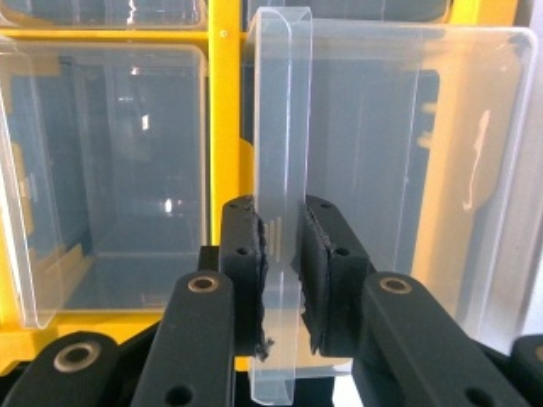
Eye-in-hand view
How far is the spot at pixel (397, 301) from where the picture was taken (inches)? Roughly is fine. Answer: 3 inches
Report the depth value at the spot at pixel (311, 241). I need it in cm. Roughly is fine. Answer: 9 centimeters
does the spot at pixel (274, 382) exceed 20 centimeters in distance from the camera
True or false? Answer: false
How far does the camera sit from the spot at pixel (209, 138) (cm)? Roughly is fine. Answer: 15 centimeters
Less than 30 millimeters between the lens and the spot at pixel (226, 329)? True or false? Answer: false
